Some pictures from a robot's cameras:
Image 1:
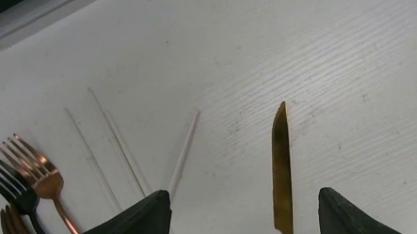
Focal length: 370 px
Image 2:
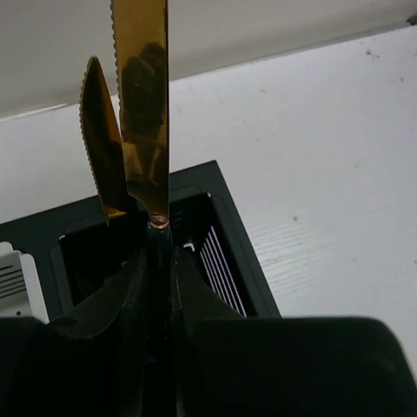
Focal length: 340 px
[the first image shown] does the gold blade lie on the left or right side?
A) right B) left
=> A
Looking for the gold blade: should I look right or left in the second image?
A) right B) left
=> B
